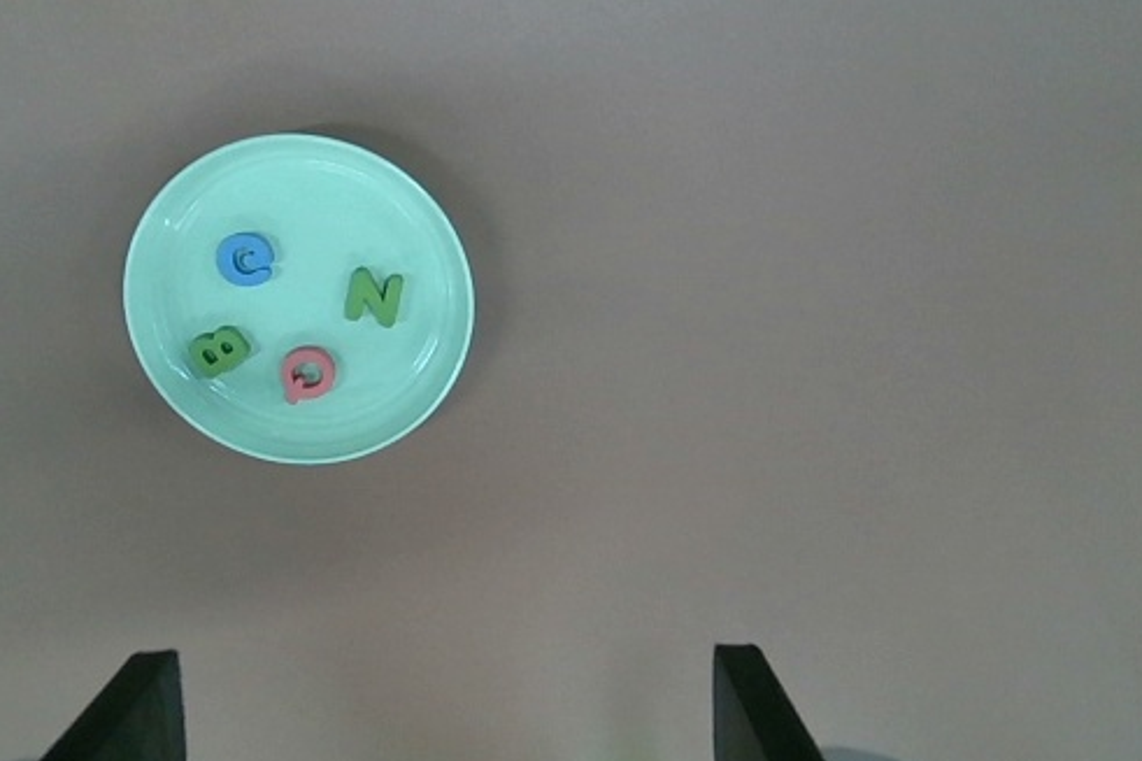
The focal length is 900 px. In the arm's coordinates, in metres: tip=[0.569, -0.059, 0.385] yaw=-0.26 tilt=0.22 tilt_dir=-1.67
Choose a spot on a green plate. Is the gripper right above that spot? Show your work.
Green plate: at (431, 224)
Where the gripper would land: (457, 230)
Gap right in the image ~ -0.015 m
Gap up in the image ~ 0.000 m
Image right, in the arm's axes = (cos(yaw), sin(yaw)) = (cos(-0.26), sin(-0.26)) = (0.966, -0.257)
Image up, in the arm's axes = (-sin(yaw), cos(yaw)) = (0.257, 0.966)
Move = gap right * image right + gap up * image up = -0.015 * (0.966, -0.257) + 0.000 * (0.257, 0.966) = (-0.014, 0.004) m
Goal = tip + move = (0.569, -0.059) + (-0.014, 0.004) = (0.555, -0.055) m
Length of the move = sqrt((-0.014)**2 + 0.004**2) = 0.015 m
Lined up (within 0.02 m)? 0.015 < 0.02, so yes
